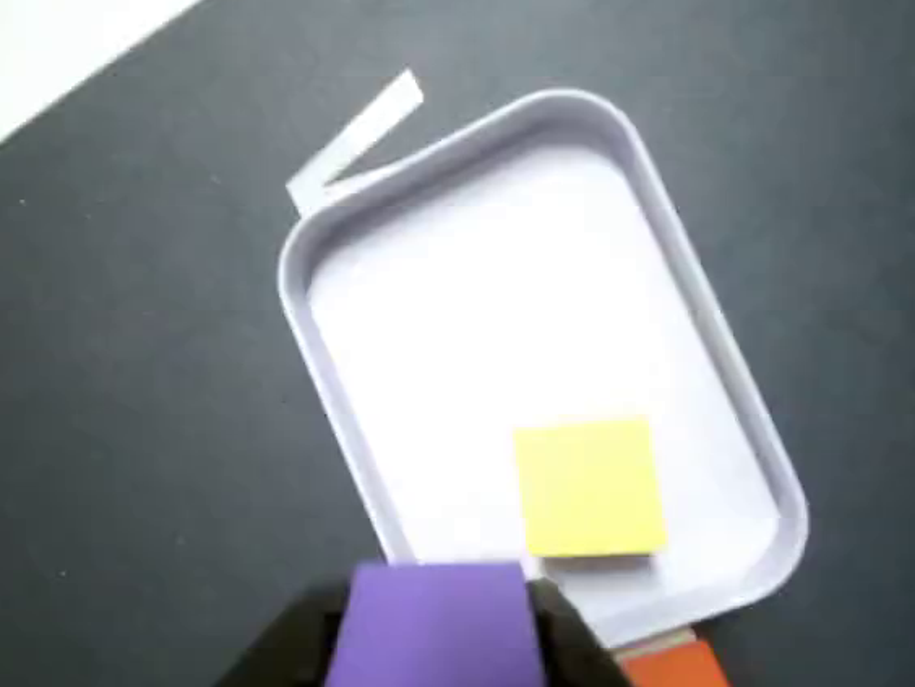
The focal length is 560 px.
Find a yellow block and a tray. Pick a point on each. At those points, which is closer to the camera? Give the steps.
Yellow block: at (589, 492), depth ≈ 17.0 cm
Tray: at (510, 281), depth ≈ 21.4 cm
Comparison: 17.0 < 21.4
Answer: yellow block
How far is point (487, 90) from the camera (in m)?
0.218
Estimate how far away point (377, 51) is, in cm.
22.5
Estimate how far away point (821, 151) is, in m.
0.197
